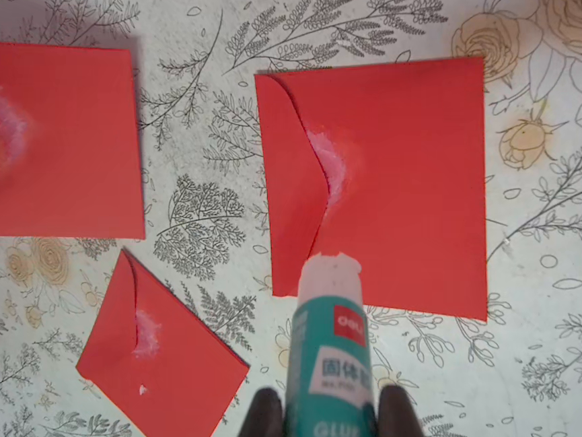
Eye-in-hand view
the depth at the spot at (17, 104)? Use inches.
Approximately 10.3 inches.
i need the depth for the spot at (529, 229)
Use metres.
Approximately 0.184 metres.
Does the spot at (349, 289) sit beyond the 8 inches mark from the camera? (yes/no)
No.
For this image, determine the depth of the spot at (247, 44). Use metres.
Approximately 0.215 metres.
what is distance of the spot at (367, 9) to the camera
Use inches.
Approximately 7.3 inches.
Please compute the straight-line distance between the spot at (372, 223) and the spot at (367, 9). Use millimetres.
Approximately 91 millimetres.
